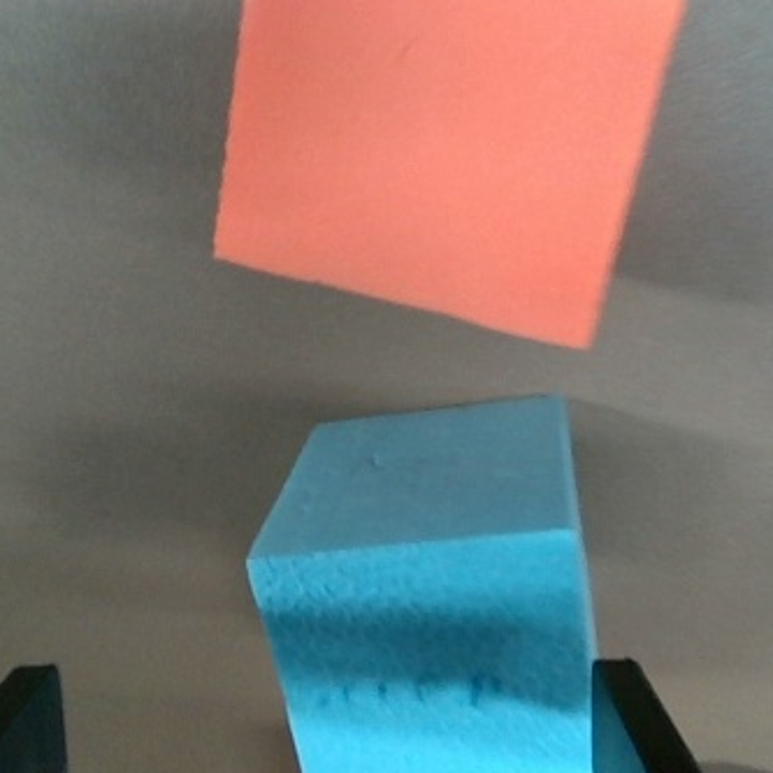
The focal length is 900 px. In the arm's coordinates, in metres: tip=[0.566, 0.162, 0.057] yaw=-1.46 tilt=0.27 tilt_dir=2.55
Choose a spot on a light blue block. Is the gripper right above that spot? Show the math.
Light blue block: pixel (432, 604)
Where the gripper would land: (329, 676)
Error right in the picture ≈ 0.019 m
Error up in the picture ≈ 0.021 m
Picture right, in the arm's axes = (cos(yaw), sin(yaw)) = (cos(-1.46), sin(-1.46)) = (0.111, -0.994)
Picture up, in the arm's axes = (-sin(yaw), cos(yaw)) = (0.994, 0.111)
Move = error right × picture right + error up × picture up = 0.019 × (0.111, -0.994) + 0.021 × (0.994, 0.111) = (0.023, -0.017) m
Target = tip + move = (0.566, 0.162) + (0.023, -0.017) = (0.589, 0.145) m
Distance to move = √(0.023² + (-0.017)²) = 0.029 m
Lined up (within 0.02 m)? 0.029 ≥ 0.02, so no
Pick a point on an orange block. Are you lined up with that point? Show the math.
Orange block: pixel (442, 126)
Where the gripper would land: (329, 676)
Error right in the picture ≈ 0.019 m
Error up in the picture ≈ 0.099 m
Picture right, in the arm's axes = (cos(yaw), sin(yaw)) = (cos(-1.46), sin(-1.46)) = (0.111, -0.994)
Picture up, in the arm's axes = (-sin(yaw), cos(yaw)) = (0.994, 0.111)
Move = error right × picture right + error up × picture up = 0.019 × (0.111, -0.994) + 0.099 × (0.994, 0.111) = (0.101, -0.008) m
Target = tip + move = (0.566, 0.162) + (0.101, -0.008) = (0.667, 0.154) m
Distance to move = √(0.101² + (-0.008)²) = 0.101 m
Lined up (within 0.02 m)? 0.101 ≥ 0.02, so no
